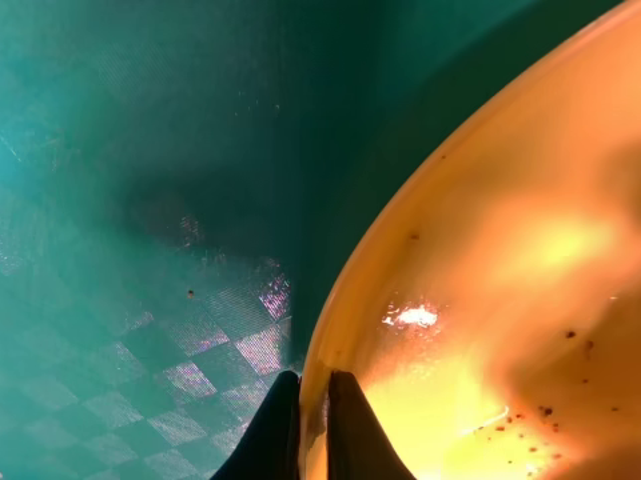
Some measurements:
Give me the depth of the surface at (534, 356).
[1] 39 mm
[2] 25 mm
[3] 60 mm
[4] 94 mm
4
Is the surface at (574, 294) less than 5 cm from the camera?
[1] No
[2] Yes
1
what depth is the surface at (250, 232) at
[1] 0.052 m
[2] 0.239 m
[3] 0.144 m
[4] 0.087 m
4
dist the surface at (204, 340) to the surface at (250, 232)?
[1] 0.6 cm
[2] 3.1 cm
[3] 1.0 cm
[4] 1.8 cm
2
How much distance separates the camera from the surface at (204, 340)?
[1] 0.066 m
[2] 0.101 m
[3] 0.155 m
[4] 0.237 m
2
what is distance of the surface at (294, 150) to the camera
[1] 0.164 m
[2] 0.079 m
2
